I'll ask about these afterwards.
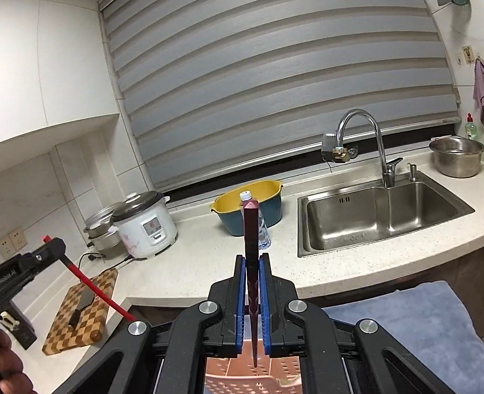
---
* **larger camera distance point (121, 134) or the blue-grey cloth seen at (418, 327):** Point (121, 134)
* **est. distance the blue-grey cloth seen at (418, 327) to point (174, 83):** 1245 mm
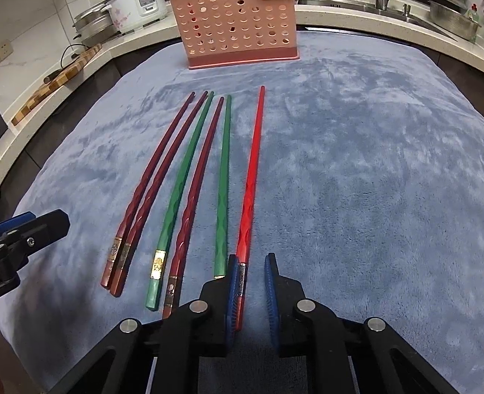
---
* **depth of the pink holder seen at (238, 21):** 262 mm
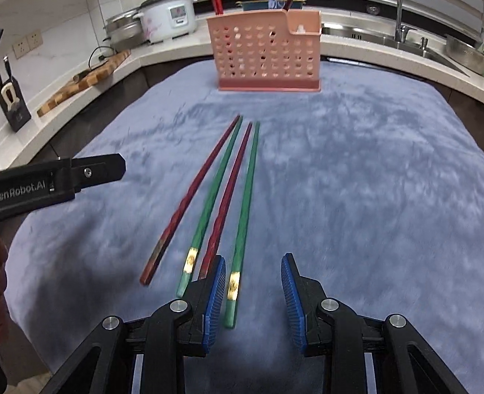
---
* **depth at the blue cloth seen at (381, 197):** 181 mm
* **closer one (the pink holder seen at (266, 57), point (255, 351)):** Point (255, 351)
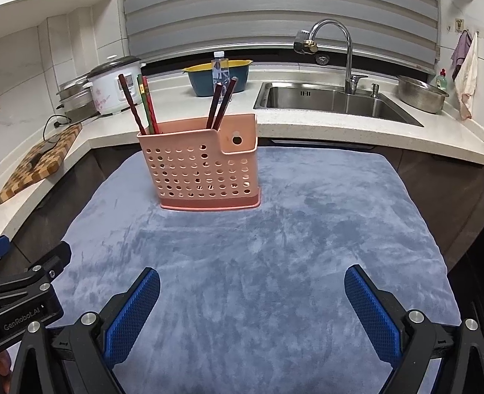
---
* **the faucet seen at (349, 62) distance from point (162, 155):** 872 mm
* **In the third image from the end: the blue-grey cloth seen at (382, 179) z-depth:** 147 mm
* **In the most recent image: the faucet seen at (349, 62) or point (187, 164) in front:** Point (187, 164)
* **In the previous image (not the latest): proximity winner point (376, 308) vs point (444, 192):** Point (376, 308)
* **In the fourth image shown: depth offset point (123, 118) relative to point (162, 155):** 411 mm
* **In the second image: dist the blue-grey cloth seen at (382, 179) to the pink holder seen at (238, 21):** 290 mm
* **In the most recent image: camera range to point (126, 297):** 83 mm
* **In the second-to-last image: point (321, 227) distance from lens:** 174 mm
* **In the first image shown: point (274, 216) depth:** 789 mm
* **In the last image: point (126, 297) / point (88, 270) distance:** 306 mm
